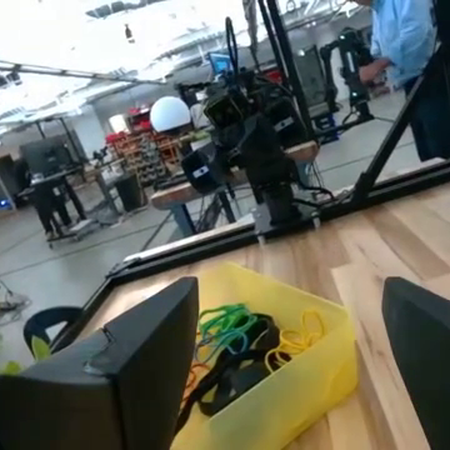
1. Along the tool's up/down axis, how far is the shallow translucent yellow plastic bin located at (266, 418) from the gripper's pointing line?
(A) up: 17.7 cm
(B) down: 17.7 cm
B
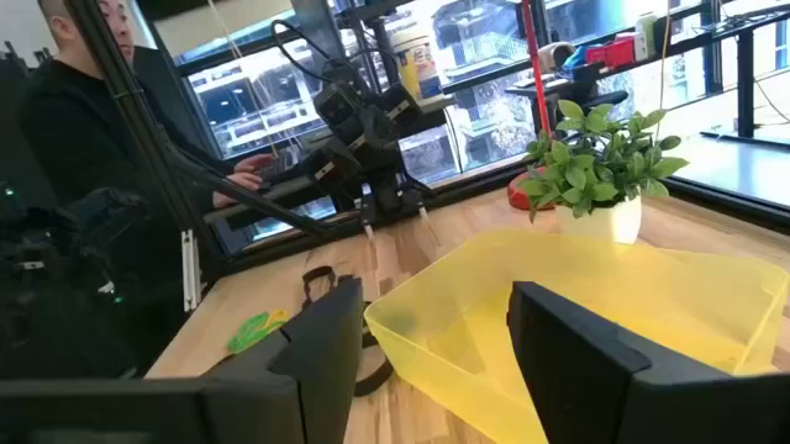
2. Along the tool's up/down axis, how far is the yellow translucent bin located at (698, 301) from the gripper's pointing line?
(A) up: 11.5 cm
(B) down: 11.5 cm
B
